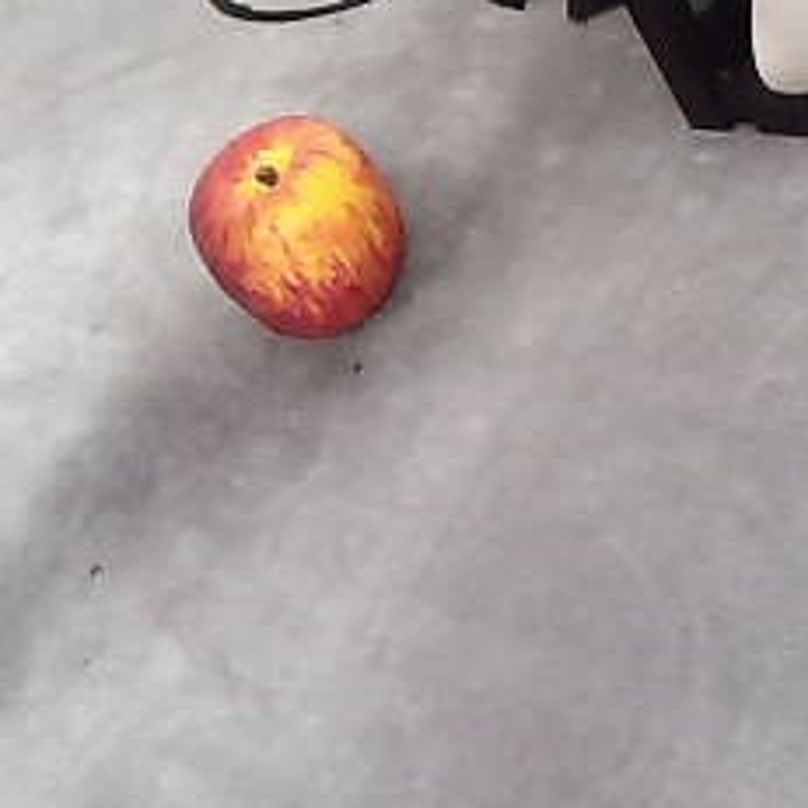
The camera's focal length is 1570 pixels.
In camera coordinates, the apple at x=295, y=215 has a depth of 53.2 centimeters.
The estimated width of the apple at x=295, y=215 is 7.8 centimeters.
